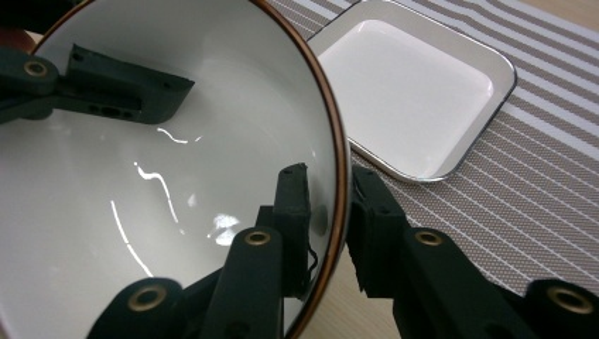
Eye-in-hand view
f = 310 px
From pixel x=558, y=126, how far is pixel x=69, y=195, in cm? In the real scene, pixel x=558, y=126 and pixel x=69, y=195 are separated by 31.8 cm, point to point.
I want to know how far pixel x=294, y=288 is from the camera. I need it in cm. Measured from the camera, pixel x=294, y=288 is 7.1 cm away.
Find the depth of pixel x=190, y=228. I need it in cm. In this image, the depth of pixel x=190, y=228 is roughly 14.4 cm.
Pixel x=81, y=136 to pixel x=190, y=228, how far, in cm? Taking depth into account, pixel x=81, y=136 and pixel x=190, y=228 are 5.9 cm apart.
